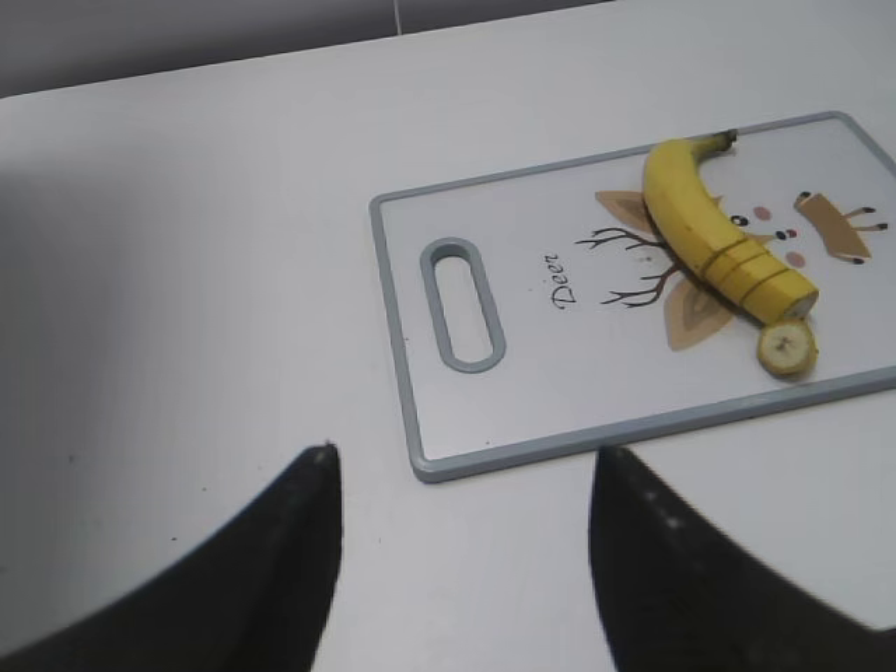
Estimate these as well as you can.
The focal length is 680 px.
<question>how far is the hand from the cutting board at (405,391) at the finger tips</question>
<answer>27.2cm from the fingertips.</answer>
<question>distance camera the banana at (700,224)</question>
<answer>Depth: 40.9cm.</answer>
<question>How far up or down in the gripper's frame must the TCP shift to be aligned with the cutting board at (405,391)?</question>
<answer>Move 10.6cm down.</answer>
